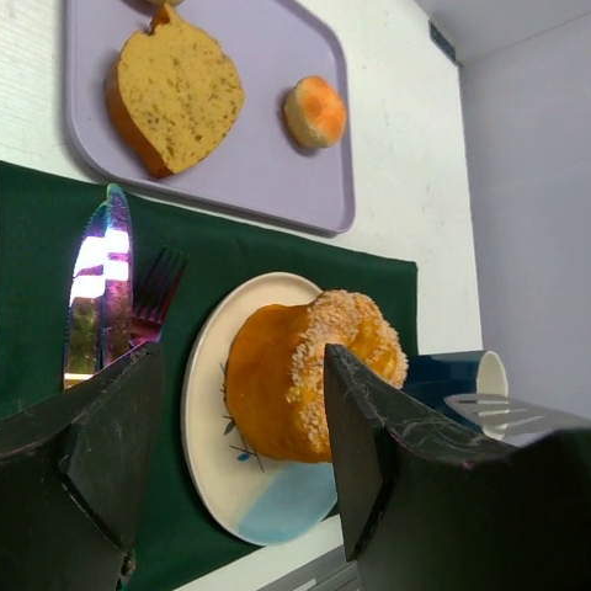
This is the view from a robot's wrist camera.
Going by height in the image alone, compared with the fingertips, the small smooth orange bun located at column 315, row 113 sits higher.
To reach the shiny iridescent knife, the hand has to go left.
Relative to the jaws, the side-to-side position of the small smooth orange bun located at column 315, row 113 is 53 millimeters right.
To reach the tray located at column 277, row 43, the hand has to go right.
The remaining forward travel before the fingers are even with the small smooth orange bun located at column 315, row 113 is 316 millimeters.
